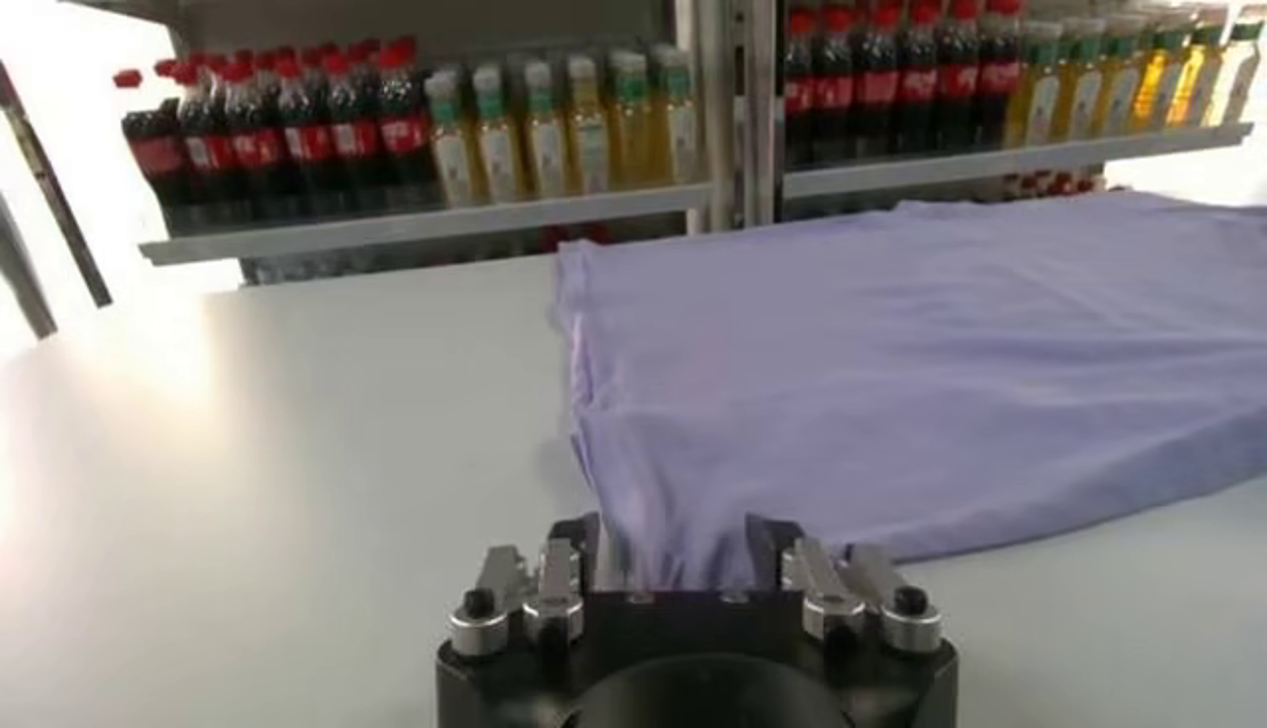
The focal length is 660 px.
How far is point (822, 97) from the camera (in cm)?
104.9
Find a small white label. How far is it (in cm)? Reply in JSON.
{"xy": [547, 135], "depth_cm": 101.0}
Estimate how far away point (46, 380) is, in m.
0.400
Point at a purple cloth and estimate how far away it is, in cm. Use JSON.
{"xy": [939, 380], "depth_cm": 32.8}
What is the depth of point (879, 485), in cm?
25.9
